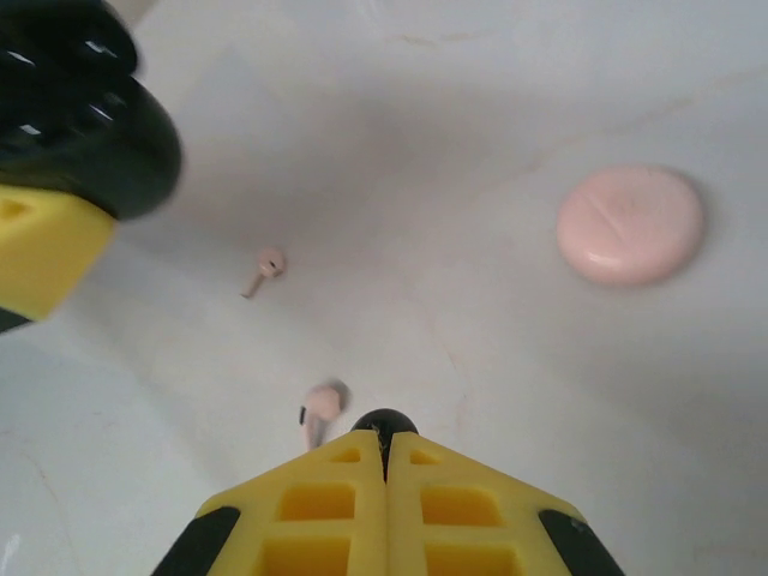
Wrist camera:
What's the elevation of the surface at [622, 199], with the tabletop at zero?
around 2.1 cm

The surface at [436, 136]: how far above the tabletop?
around 0.0 cm

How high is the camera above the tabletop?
around 18.3 cm

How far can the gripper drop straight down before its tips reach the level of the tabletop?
around 9.4 cm

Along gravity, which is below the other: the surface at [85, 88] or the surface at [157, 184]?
the surface at [157, 184]

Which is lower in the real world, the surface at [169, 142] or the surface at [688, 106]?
the surface at [688, 106]

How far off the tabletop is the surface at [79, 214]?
around 13.5 cm

